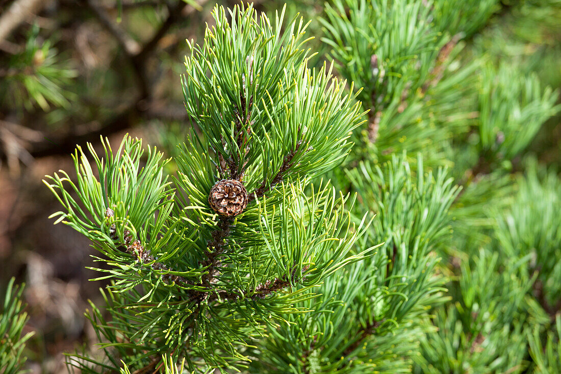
Input: Find the distance between the pine twig near x=276, y=177 and the camera.
Output: 0.404 metres.
Input: The small pine cone near x=228, y=197 vs pixel x=426, y=215, which is nearer the lens?
Output: The small pine cone near x=228, y=197.
Input: pixel x=303, y=99 further than 0.8 metres from cam
Write 1 for yes and 0 for no.
Output: 0
Input: How much extra depth does pixel x=382, y=106 have over pixel x=289, y=169?
Output: 0.146 metres.
Input: Find the real distance, not the image one, between the small pine cone near x=228, y=197 and pixel x=303, y=99.
Output: 0.091 metres.
